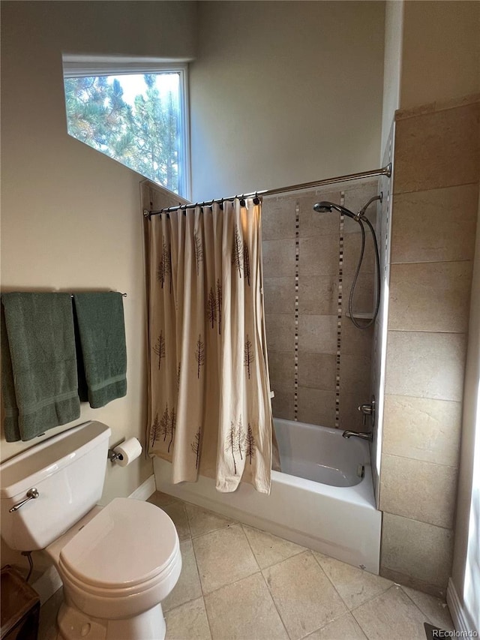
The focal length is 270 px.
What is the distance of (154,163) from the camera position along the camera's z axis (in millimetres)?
2072

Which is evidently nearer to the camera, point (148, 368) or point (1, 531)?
point (1, 531)

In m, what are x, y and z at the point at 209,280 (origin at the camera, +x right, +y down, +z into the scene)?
(-0.18, -0.24, 1.63)

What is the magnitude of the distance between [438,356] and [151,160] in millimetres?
2222

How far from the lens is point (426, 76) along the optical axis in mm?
1066

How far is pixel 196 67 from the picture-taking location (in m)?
2.32

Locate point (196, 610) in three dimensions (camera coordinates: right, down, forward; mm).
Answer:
(-196, 1300, 1212)

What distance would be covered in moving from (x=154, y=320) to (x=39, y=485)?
99 cm

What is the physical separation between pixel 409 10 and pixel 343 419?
2196 millimetres

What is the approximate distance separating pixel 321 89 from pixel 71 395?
8.20 ft

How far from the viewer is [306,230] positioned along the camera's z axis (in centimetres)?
202

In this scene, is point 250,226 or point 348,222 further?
point 348,222

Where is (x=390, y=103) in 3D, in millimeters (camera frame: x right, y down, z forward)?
(777, -1119, 1397)

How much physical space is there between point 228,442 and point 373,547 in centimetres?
86

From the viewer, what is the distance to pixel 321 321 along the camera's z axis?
202 centimetres

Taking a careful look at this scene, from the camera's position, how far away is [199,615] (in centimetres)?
119

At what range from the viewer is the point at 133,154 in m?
1.87

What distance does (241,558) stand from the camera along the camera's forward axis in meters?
1.45

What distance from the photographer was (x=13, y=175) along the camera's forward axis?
1.09m

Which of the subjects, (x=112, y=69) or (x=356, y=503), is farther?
(x=112, y=69)

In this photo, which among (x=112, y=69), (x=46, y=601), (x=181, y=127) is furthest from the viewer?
(x=181, y=127)

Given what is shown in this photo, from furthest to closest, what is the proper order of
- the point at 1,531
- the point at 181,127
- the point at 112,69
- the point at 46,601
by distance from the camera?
1. the point at 181,127
2. the point at 112,69
3. the point at 46,601
4. the point at 1,531

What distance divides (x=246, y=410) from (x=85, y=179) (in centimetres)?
151
